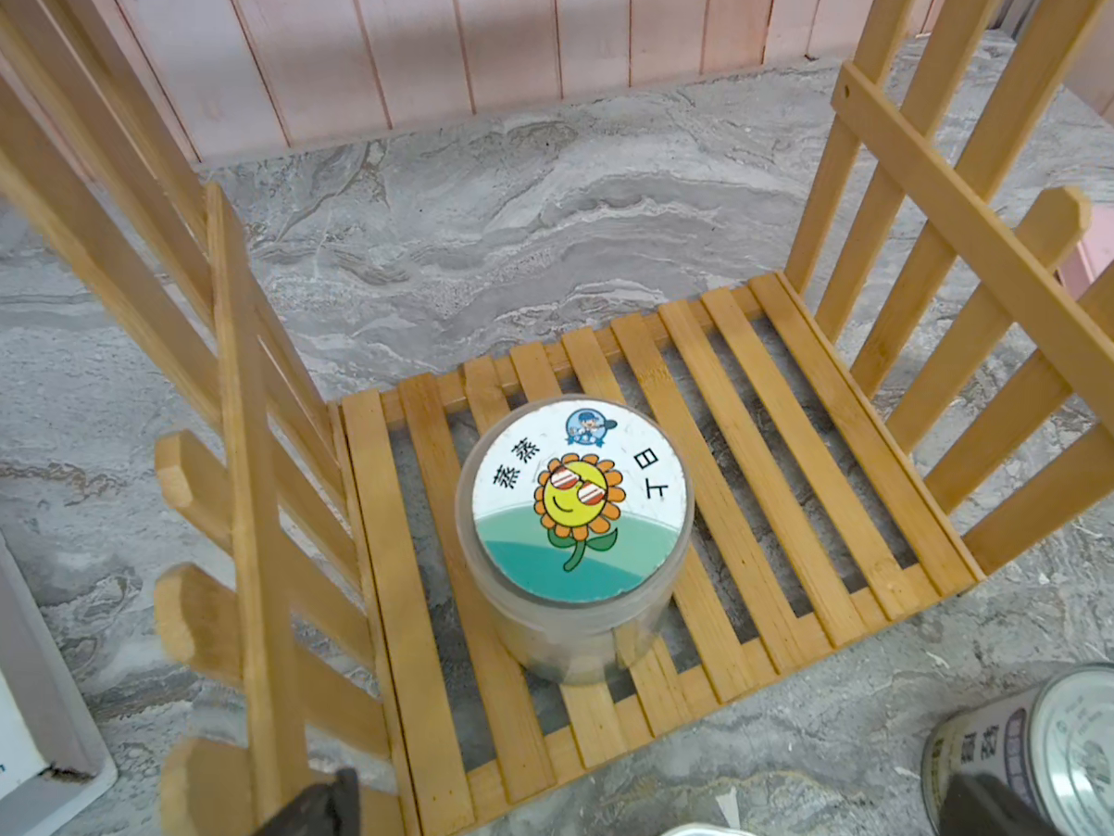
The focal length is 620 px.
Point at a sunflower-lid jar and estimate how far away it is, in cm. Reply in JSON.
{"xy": [575, 501], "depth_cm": 21.3}
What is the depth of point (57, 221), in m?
0.126
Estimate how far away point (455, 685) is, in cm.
28.3
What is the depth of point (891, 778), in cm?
27.7
